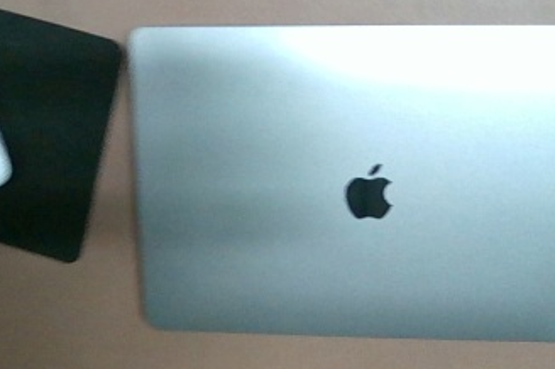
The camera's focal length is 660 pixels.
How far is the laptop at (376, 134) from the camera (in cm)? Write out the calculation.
Actual span ≈ 21.0 cm
Endpoints: (376, 26), (376, 335)
Span in pixels = 335 - 26 = 309 px
Depth = focal length * actual span / span in pixels = 660 * 21.0 / 309 = 44.9 cm
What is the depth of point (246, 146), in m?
0.429
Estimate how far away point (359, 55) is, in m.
0.410
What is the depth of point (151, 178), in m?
0.440
